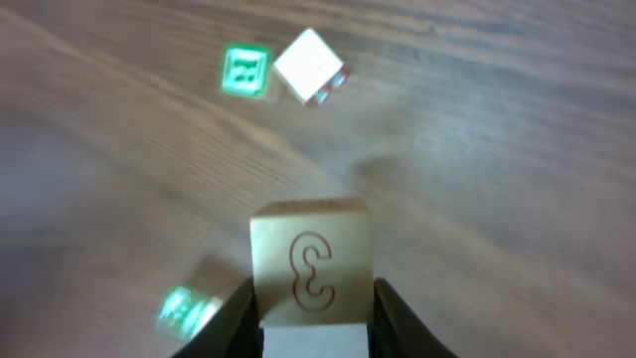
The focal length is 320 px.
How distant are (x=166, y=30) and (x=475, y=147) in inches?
8.91

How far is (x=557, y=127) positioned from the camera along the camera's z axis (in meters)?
0.18

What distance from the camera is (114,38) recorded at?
0.24 m

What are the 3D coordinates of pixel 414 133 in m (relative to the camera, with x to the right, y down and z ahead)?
(0.062, -0.027, 0.200)

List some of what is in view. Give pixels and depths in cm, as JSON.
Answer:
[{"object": "pale letter block", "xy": [310, 263], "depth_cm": 8.4}, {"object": "green-printed block", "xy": [245, 72], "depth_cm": 18.9}]

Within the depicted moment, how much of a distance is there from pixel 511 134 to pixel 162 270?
0.27m

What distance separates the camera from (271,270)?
0.08 m

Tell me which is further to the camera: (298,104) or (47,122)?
(47,122)

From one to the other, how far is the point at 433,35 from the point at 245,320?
18.9 centimetres

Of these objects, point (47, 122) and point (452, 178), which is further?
point (47, 122)

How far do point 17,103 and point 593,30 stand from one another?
1.366 ft

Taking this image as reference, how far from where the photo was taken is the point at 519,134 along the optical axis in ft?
0.61

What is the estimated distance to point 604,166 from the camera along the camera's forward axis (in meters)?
0.18

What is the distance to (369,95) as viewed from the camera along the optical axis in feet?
0.67

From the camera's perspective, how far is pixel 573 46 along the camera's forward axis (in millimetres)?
176

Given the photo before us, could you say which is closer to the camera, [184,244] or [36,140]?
[184,244]

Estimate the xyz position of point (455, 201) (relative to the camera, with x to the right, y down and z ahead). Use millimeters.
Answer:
(87, 15, 198)

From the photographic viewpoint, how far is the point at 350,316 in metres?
0.08
